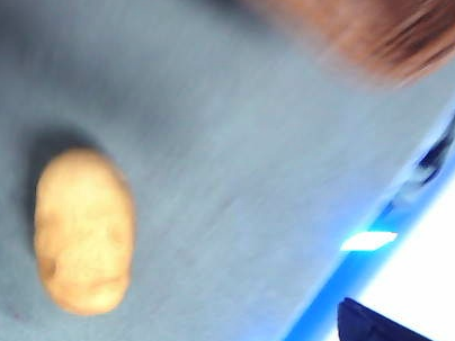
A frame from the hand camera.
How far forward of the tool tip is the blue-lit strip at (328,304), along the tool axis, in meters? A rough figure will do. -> Roughly 0.20 meters
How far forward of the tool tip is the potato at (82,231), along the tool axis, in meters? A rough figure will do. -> Roughly 0.15 meters
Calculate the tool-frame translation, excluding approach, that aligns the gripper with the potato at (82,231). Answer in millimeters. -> 48 millimeters to the left; 39 millimeters down
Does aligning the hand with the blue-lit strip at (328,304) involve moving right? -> Yes
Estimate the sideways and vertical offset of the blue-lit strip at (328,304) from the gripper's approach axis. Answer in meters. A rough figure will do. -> 0.11 meters to the right; 0.11 meters down
